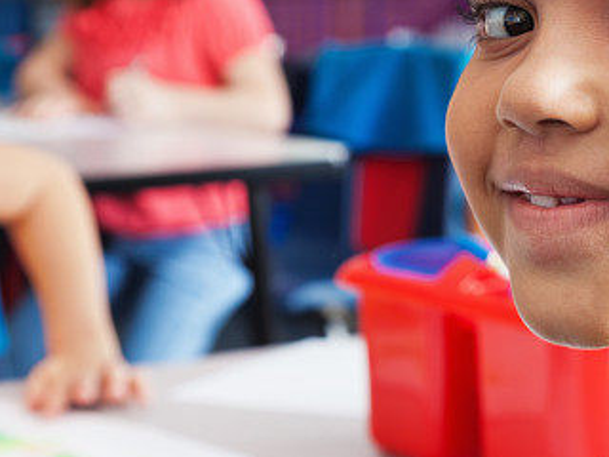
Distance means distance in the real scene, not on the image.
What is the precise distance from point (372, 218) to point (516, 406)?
2356mm

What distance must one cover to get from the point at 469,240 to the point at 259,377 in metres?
0.25

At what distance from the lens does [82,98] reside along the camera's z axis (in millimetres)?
3167

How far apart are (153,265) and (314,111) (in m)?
0.78

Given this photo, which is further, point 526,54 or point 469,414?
point 469,414

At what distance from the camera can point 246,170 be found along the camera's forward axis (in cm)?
237

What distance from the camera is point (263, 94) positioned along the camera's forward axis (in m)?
2.96

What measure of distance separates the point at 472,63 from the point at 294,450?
538mm

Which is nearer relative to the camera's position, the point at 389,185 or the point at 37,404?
the point at 37,404

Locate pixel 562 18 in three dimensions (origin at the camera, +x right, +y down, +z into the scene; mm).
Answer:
(93, -76, 552)

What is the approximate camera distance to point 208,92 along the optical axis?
294 cm

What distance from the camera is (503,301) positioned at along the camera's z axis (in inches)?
37.2

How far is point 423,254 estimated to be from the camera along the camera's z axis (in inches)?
43.1

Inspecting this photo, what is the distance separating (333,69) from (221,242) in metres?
0.71

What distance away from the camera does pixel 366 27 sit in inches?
223

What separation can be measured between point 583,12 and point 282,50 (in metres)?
4.71

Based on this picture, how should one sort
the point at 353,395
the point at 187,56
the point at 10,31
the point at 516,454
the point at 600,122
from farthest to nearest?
the point at 10,31, the point at 187,56, the point at 353,395, the point at 516,454, the point at 600,122

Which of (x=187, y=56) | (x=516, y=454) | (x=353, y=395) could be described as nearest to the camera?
(x=516, y=454)

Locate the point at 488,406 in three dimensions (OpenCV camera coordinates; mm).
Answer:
(117, 113, 980)

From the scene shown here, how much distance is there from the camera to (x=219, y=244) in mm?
2850

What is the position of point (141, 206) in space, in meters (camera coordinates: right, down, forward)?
(-0.29, -0.04, 2.80)

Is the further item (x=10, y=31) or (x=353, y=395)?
(x=10, y=31)

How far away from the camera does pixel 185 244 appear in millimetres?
2788
